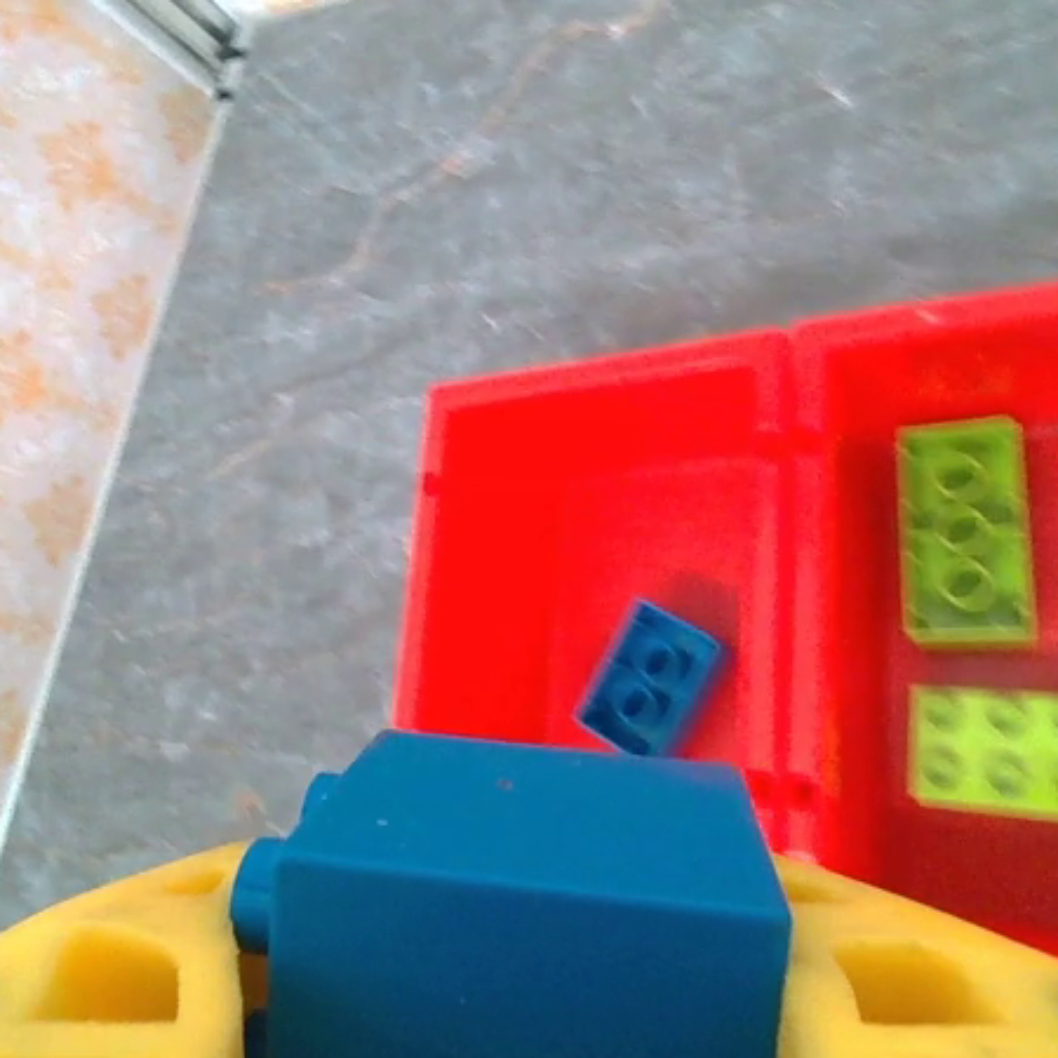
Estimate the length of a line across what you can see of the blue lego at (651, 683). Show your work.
Real span: about 3.5 cm
Opposite edges: (607, 659), (700, 710)
Span in the image = sqrt((700 - 607)^2 + (710 - 659)^2) = 106 px
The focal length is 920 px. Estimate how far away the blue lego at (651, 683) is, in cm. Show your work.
Distance from the camera = focal length * real span / span in the image = 920 * 3.5 / 106 = 30.4 cm
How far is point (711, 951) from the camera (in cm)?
6.1
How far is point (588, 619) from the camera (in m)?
0.345
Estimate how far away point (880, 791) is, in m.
0.270
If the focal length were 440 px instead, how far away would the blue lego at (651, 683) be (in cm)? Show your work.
Distance from the camera = focal length * real span / span in the image = 440 * 3.5 / 106 = 14.5 cm
